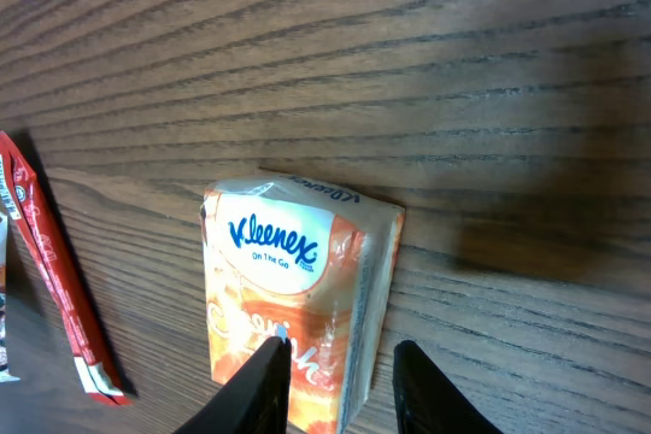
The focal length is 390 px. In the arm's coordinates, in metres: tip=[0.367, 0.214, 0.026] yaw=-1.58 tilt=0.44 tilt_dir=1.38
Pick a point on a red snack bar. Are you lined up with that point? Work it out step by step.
Red snack bar: at (33, 218)
Going straight down, the gripper lands at: (362, 333)
Error right in the image ≈ -0.179 m
Error up in the image ≈ -0.002 m
Image right, in the arm's axes = (cos(yaw), sin(yaw)) = (cos(-1.58), sin(-1.58)) = (-0.009, -1.000)
Image up, in the arm's axes = (-sin(yaw), cos(yaw)) = (1.000, -0.009)
Move = error right × image right + error up × image up = -0.179 × (-0.009, -1.000) + (-0.002) × (1.000, -0.009) = (0.000, 0.179) m
Target = tip + move = (0.367, 0.214) + (0.000, 0.179) = (0.367, 0.393) m
Distance to move = √(0.000² + 0.179²) = 0.179 m
Lined up (within 0.02 m)? 0.179 ≥ 0.02, so no
